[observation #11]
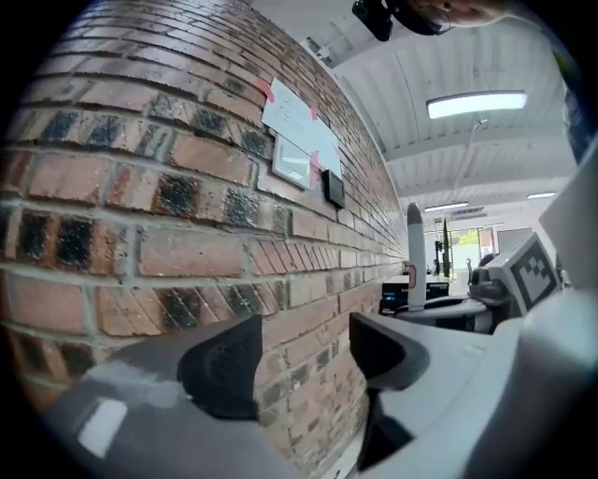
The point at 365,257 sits 523 mm from the camera.
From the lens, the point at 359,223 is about 499 mm away.
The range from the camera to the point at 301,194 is 267 mm.
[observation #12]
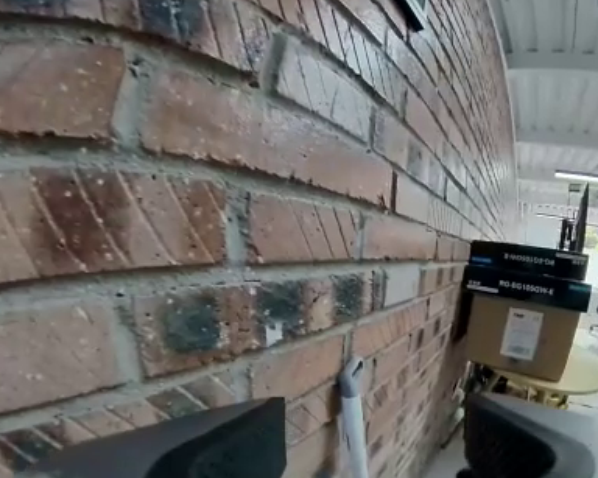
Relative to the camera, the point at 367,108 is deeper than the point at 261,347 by 56 mm.
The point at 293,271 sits 182 mm from the camera.
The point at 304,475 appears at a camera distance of 193 mm.
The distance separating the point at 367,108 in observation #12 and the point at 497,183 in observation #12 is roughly 1229 mm.
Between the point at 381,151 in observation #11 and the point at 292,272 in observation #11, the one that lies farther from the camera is the point at 381,151 in observation #11.
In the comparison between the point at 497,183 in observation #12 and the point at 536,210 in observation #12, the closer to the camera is the point at 497,183 in observation #12.
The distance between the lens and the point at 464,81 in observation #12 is 445 mm.
